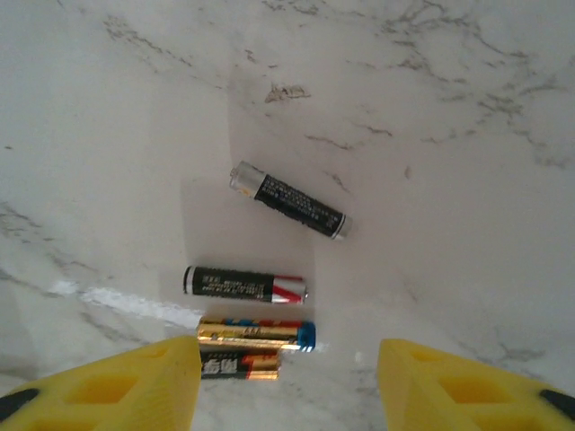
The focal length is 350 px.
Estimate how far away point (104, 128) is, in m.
0.120
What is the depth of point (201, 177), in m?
0.123
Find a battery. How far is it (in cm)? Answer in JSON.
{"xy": [248, 180], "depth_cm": 11.4}
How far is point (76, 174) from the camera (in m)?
0.123
